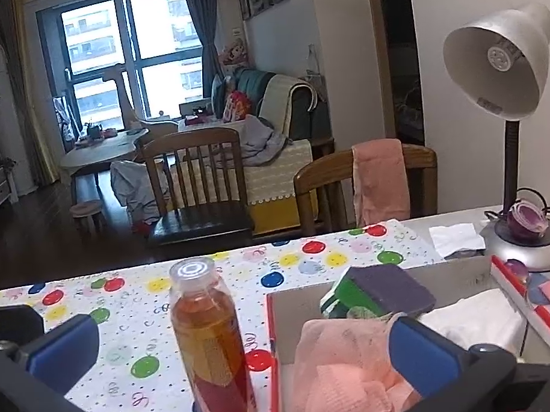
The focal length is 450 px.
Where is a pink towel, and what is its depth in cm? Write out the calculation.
Location: (381, 192)
Opposite edges: (353, 185), (406, 178)
Size in the image = √((406 - 353)² + (185 - 178)²) = 53 px
Real size ≈ 15.8 cm
Distance = focal length · real size / size in the image = 450 · 15.8 / 53 = 134.2 cm
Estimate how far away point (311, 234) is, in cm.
127.0
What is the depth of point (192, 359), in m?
0.42
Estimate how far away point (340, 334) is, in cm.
36.4
